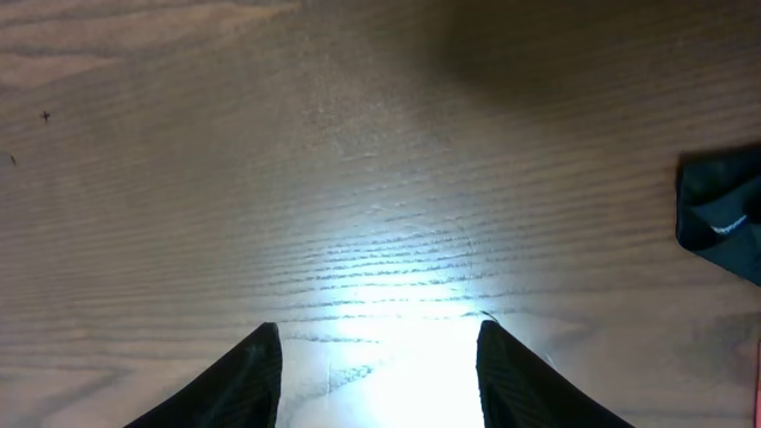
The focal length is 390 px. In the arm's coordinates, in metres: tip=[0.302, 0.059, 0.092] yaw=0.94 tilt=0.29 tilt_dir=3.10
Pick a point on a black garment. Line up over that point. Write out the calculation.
Black garment: at (719, 176)
Spot straight below the gripper: (411, 242)
Gap right in the image: about 0.130 m
Gap up in the image: about 0.038 m
Image right, in the arm's axes = (cos(yaw), sin(yaw)) = (cos(0.94), sin(0.94)) = (0.590, 0.808)
Image up, in the arm's axes = (-sin(yaw), cos(yaw)) = (-0.808, 0.590)
Move = gap right * image right + gap up * image up = 0.130 * (0.590, 0.808) + 0.038 * (-0.808, 0.590) = (0.046, 0.127) m
New position = tip + move = (0.302, 0.059) + (0.046, 0.127) = (0.348, 0.186) m
Distance to move = sqrt(0.046^2 + 0.127^2) = 0.135 m
Lined up already (within 0.02 m)? 0.135 >= 0.02, so no
